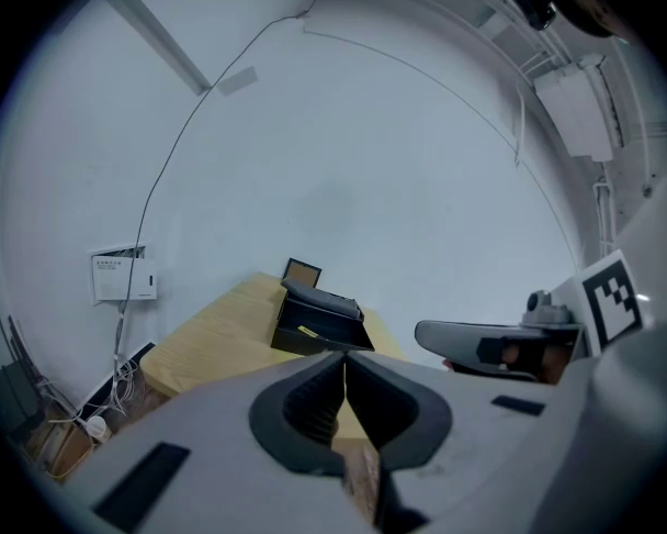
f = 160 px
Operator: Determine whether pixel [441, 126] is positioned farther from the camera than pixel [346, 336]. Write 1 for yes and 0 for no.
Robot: 1
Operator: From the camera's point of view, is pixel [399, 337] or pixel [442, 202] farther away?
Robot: pixel [399, 337]
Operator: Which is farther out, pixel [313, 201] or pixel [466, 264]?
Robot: pixel [466, 264]
